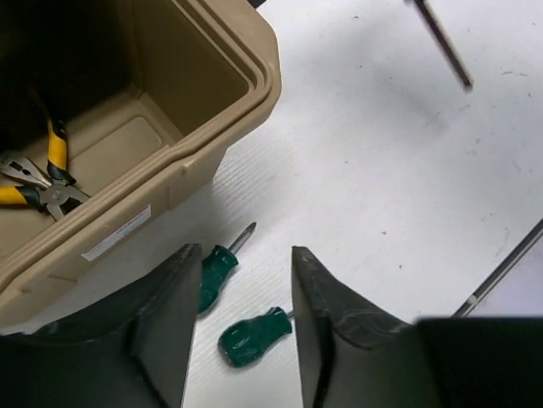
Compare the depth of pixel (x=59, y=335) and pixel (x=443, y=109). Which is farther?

Pixel (x=443, y=109).

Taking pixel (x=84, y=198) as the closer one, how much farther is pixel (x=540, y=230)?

11.5 cm.

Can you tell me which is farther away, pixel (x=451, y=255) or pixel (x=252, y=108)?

Pixel (x=451, y=255).

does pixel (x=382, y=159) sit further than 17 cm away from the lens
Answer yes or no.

Yes.

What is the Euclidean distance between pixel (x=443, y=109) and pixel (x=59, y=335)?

45.9 cm.

